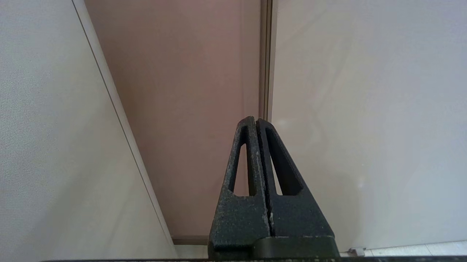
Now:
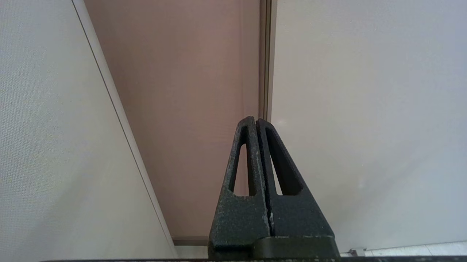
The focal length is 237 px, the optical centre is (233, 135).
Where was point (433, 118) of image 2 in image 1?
[433, 118]
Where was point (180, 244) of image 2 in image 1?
[180, 243]
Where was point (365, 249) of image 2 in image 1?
[364, 249]
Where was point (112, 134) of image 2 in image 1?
[112, 133]
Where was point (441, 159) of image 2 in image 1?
[441, 160]
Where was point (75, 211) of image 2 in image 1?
[74, 211]
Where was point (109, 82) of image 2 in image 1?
[108, 82]
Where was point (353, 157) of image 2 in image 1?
[352, 158]
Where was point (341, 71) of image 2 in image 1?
[341, 71]
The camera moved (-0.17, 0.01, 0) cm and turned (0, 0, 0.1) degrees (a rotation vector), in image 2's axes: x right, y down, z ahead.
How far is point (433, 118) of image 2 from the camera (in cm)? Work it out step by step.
In image 1: (433, 118)
Lens distortion: small
With the camera's turn undone = (433, 118) rotated by (0, 0, -0.1) degrees = (433, 118)
Disparity in x = 433 − 433 = 0 px, too small to triangulate
Depth by eye ≈ 49.0 cm
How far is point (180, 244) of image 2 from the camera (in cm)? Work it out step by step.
In image 1: (180, 243)
Lens distortion: small
With the camera's turn undone = (180, 243) rotated by (0, 0, -0.1) degrees = (180, 243)
Disparity in y = 243 − 244 = -1 px, too small to triangulate
Depth by eye ≈ 88.1 cm
